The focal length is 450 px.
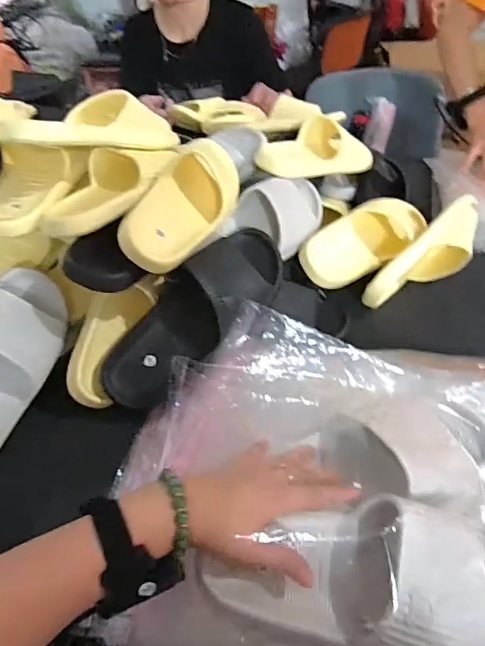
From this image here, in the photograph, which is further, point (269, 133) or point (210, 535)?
point (269, 133)

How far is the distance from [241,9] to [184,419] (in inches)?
41.51

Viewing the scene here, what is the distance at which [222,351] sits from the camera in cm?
55.4

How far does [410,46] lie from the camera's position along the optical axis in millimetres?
1960

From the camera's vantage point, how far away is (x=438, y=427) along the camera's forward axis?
48.0 cm

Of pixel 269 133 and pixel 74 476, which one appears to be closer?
pixel 74 476

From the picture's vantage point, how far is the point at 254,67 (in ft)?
3.760

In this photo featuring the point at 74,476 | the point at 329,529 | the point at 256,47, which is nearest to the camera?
the point at 329,529

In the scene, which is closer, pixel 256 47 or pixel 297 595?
pixel 297 595

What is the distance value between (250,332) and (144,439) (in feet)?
0.576

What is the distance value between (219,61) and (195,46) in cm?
7.0

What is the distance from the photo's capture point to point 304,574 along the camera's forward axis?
1.228 ft

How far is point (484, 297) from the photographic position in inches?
26.64

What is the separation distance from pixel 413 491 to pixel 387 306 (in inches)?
12.59

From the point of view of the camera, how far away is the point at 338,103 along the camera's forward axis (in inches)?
58.51

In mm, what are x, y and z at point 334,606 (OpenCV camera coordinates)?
(77, 234, 385)

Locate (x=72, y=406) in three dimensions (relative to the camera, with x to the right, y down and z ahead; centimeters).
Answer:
(-21.6, 10.5, 58.5)

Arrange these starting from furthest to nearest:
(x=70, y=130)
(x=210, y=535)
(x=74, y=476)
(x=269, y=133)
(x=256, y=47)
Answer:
(x=256, y=47) > (x=269, y=133) > (x=74, y=476) > (x=70, y=130) > (x=210, y=535)

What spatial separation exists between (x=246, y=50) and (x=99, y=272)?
90.5 cm

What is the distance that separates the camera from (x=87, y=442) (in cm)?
59.9

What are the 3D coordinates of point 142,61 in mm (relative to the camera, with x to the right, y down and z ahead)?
(-261, -689, 1162)

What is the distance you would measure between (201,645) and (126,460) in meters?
0.199

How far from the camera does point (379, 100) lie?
1473 millimetres
